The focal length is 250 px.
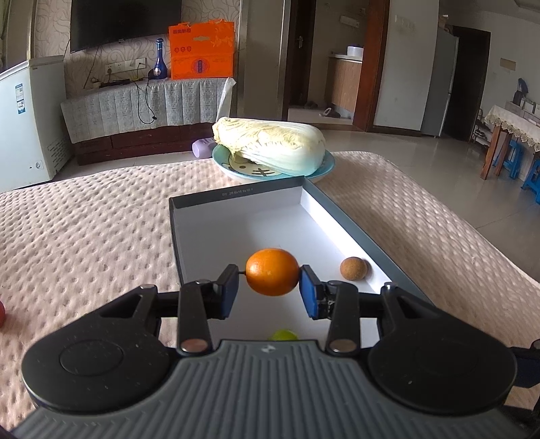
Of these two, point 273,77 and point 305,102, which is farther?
point 305,102

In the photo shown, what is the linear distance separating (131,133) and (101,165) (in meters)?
0.312

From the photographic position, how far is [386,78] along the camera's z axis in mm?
2074

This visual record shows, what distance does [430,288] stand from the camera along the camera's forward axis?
22.3cm

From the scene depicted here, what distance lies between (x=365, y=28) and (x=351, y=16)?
0.928 ft

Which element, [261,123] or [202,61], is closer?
[261,123]

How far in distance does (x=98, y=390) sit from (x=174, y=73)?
5.472 feet

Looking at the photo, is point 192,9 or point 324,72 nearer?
point 192,9

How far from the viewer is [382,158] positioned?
512 mm

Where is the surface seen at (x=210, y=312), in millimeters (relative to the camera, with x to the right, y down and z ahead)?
(-26, 43, 100)

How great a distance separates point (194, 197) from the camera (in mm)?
272

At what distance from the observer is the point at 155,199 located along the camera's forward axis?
33.0 centimetres

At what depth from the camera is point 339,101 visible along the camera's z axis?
9.640 feet

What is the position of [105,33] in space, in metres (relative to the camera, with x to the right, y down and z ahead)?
(-1.196, -1.303, 1.190)

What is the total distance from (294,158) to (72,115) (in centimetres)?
167.7

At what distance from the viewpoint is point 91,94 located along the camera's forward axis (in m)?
1.192

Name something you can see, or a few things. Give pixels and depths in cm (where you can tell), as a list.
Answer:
- brown round fruit (353, 268): 22.0 cm
- shallow box (236, 216): 29.9 cm
- red fruit (2, 312)
- cabbage (270, 145): 36.9 cm
- green fruit (282, 335): 15.8 cm
- plate (321, 169): 39.0 cm

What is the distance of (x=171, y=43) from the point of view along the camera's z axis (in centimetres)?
118.2
